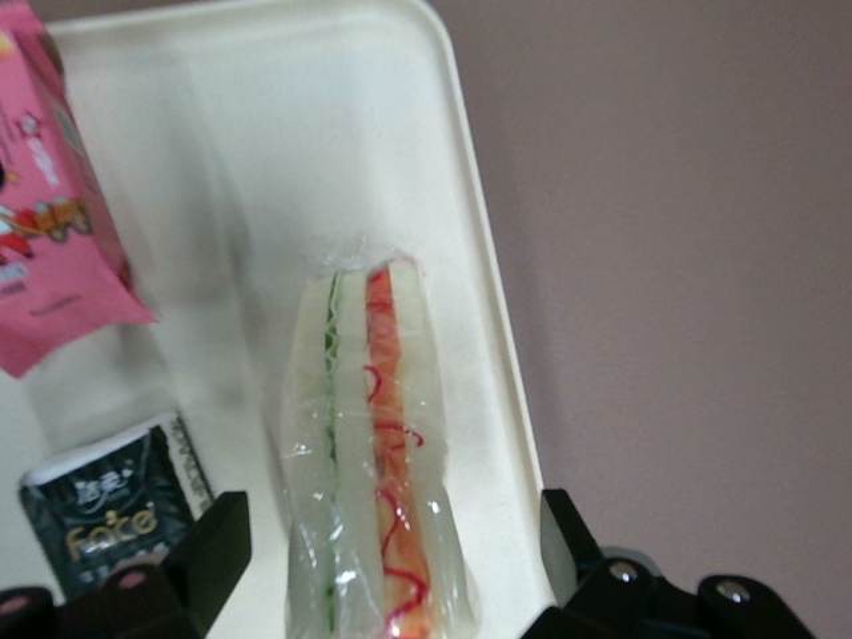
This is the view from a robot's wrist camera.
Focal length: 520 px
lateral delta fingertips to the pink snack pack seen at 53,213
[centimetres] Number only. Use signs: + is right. -12.1
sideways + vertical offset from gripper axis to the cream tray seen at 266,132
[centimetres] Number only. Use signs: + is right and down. [-6.0, -12.4]
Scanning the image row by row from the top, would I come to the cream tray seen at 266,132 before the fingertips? yes
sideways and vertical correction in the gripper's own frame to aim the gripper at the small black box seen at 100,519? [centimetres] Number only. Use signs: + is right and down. [-11.2, 2.4]
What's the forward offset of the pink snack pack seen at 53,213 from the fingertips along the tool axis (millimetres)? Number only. 31
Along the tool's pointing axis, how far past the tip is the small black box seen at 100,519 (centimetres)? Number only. 2.8
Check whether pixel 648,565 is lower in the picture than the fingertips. yes
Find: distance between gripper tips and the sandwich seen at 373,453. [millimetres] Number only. 17
